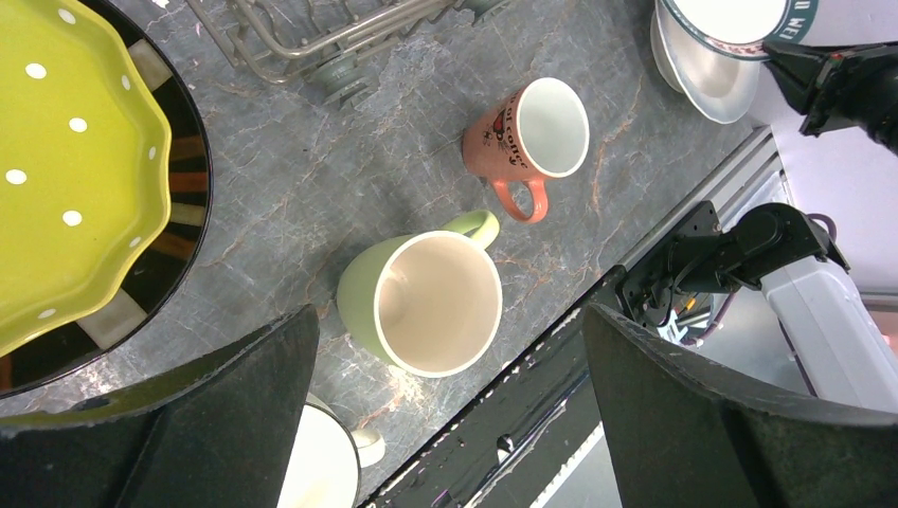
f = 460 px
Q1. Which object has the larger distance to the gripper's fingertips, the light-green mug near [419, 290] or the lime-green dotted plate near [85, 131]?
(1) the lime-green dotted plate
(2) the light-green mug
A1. 1

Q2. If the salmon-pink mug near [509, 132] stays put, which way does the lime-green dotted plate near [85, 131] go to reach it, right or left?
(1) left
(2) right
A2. 2

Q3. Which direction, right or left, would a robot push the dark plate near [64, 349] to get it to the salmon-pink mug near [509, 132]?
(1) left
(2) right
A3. 2

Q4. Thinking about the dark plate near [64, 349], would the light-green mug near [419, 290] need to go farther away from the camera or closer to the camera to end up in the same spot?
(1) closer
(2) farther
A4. 1

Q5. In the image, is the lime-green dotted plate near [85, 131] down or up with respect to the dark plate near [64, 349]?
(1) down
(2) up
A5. 2

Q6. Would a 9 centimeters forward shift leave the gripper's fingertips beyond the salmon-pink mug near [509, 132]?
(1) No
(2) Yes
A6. 1

